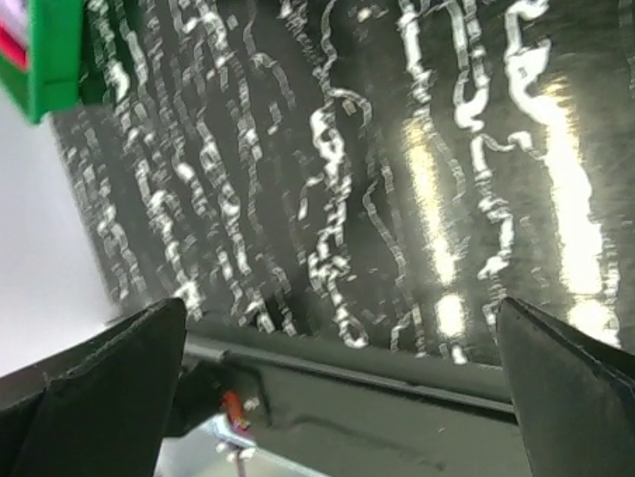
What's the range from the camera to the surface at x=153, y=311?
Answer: Approximately 0.132 m.
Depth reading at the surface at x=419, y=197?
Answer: Approximately 0.385 m.
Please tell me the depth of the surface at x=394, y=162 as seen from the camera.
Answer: Approximately 0.390 m.
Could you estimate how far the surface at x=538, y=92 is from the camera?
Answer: Approximately 0.303 m.
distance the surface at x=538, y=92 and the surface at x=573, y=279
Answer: Approximately 0.112 m.
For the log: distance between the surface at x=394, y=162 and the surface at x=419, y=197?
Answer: Approximately 0.031 m.
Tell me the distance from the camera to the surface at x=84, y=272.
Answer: Approximately 0.869 m.
